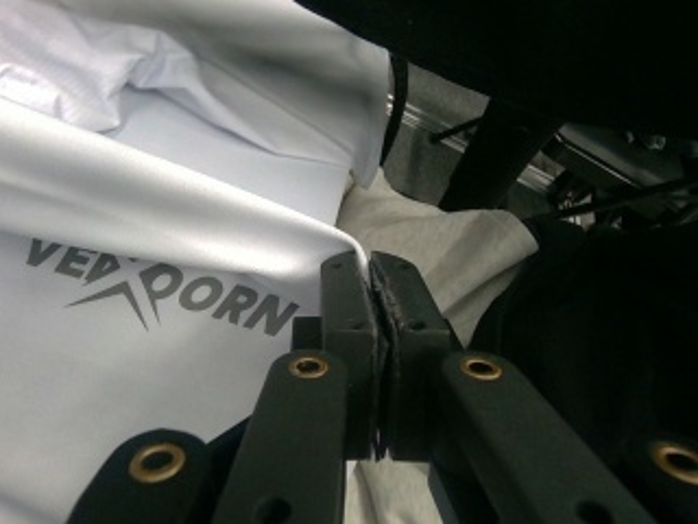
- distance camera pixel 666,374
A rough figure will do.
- 9 in
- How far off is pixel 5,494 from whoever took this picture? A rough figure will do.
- 5 in
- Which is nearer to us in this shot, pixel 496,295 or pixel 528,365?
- pixel 528,365
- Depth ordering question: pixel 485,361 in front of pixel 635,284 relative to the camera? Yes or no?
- yes
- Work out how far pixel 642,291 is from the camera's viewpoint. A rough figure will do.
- 10 in
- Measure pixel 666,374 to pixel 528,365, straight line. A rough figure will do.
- 2 in
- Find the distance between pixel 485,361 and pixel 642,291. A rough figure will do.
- 9 in
